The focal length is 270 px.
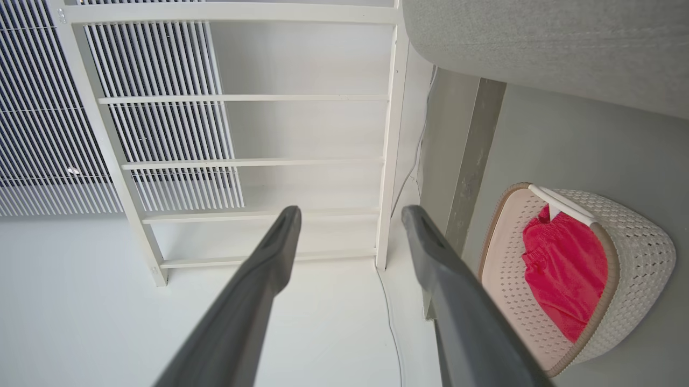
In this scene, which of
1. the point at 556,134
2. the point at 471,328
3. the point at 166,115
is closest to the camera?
the point at 471,328

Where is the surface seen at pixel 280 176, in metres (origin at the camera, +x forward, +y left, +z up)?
(1.095, 0.273, 0.061)

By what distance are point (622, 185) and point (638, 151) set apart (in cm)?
5.3

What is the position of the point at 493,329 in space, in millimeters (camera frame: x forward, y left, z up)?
(61, -35, -32)

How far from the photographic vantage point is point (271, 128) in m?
1.009

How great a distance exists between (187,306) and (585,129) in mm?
1253

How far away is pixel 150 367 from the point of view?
0.882 metres

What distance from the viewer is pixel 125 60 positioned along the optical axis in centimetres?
68.0

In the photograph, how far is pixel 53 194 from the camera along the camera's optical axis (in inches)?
39.40

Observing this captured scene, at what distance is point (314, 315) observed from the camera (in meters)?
0.985

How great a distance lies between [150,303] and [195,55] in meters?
0.890

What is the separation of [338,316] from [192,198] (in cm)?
68.1

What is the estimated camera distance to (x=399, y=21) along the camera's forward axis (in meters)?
0.680

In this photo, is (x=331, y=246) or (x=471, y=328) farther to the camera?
(x=331, y=246)

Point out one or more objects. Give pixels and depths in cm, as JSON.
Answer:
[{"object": "basket", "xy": [635, 258], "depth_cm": 28.6}]

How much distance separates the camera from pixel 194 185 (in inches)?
34.50

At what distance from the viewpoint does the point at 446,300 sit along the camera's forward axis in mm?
72
